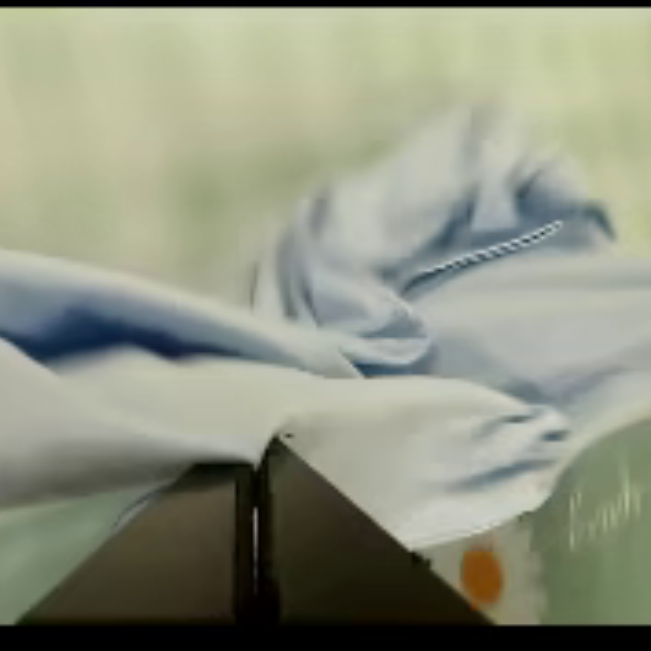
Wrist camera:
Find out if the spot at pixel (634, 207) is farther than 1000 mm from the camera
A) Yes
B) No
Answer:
B
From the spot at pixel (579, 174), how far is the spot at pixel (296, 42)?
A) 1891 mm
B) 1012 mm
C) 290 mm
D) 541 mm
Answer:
C
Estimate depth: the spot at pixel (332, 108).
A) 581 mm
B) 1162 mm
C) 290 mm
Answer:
A
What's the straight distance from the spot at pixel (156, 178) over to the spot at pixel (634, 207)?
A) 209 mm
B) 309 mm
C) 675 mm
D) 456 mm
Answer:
D
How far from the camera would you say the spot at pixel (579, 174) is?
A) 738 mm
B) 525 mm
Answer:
A
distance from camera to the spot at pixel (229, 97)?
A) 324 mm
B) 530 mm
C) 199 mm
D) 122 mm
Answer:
B
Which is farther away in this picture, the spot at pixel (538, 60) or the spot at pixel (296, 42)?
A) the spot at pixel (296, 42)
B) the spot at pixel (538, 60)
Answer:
B
